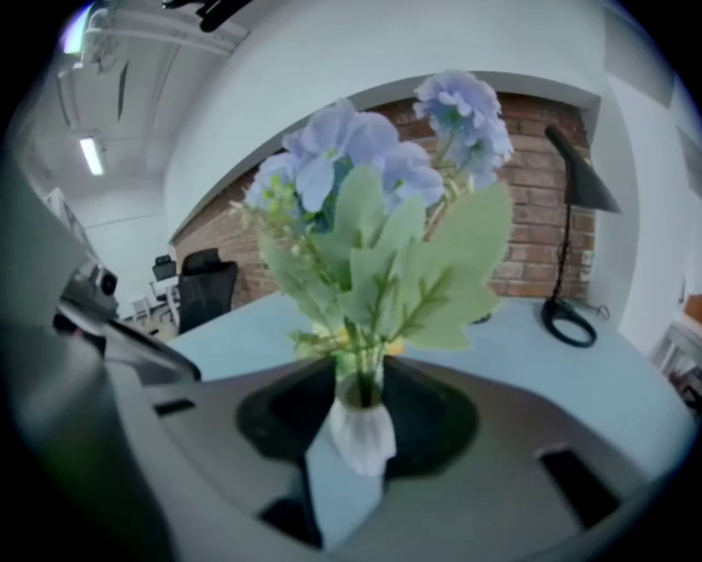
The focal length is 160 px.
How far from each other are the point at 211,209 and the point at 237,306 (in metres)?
0.95

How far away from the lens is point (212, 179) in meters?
0.84

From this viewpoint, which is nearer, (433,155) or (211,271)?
(433,155)

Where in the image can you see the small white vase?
(359, 434)

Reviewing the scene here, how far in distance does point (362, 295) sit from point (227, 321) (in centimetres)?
57.2

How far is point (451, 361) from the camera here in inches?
9.73

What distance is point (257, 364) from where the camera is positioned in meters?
0.28

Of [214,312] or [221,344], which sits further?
[214,312]

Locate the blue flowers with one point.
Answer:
(351,154)

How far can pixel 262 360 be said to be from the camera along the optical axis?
0.29 metres

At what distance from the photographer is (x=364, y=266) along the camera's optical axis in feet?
0.27

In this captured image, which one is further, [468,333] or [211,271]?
[211,271]

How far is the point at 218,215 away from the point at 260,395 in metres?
1.66

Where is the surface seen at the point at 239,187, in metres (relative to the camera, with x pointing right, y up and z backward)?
(-0.778, 0.594, -0.900)

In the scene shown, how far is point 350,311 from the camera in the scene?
0.292 ft

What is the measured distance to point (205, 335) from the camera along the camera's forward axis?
0.36 metres

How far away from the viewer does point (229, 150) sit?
679mm

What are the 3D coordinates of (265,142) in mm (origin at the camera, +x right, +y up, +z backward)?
(-388, 580, -550)

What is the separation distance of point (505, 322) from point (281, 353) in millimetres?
527
